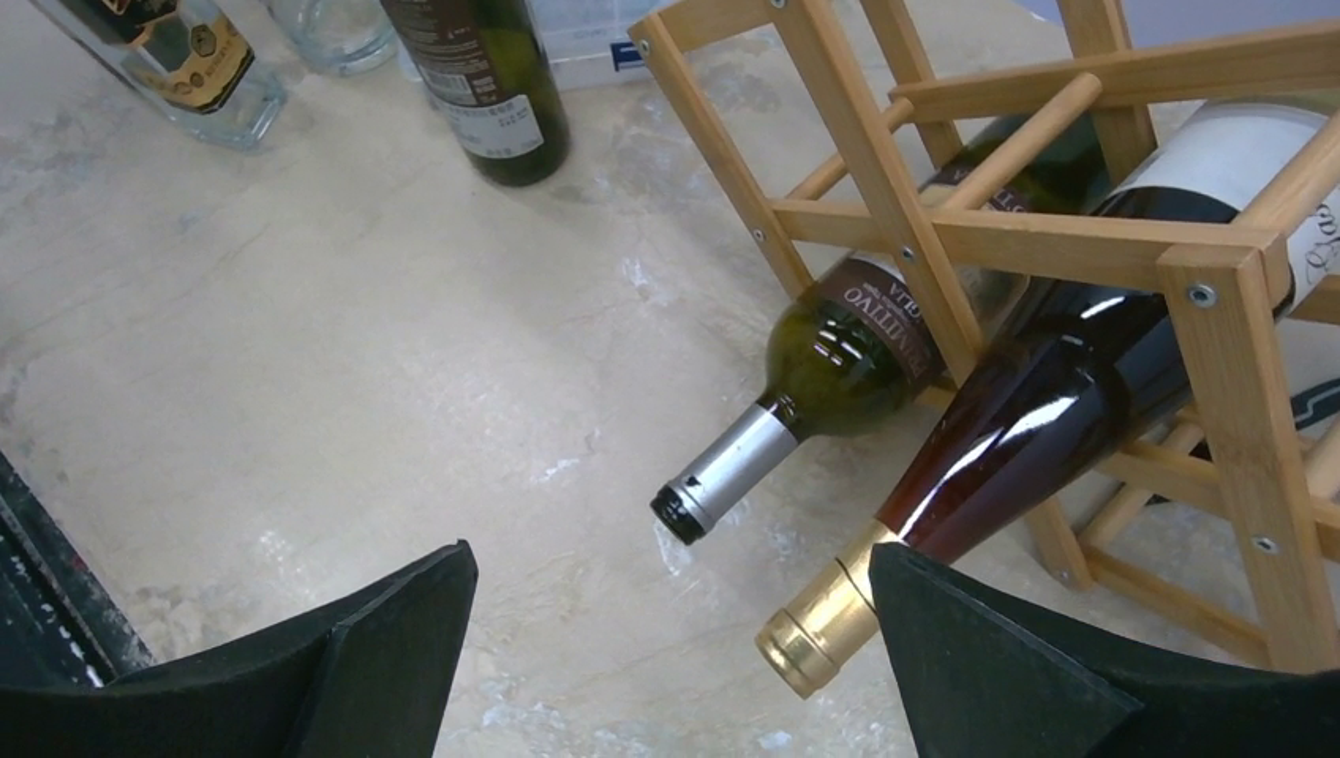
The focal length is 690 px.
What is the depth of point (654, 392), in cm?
41.8
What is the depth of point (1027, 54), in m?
0.483
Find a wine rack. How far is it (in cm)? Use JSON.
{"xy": [1215, 267], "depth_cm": 16.8}
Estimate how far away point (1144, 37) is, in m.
0.464
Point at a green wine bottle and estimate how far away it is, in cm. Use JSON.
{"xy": [471, 43], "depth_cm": 35.5}
